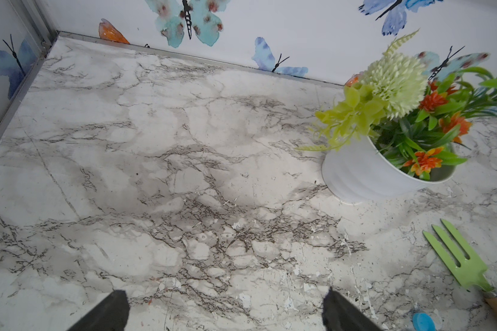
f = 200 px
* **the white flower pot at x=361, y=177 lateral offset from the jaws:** 18.2 cm to the right.
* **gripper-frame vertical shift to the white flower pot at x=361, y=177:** 2.4 cm down.
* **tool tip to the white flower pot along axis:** 17.8 cm.
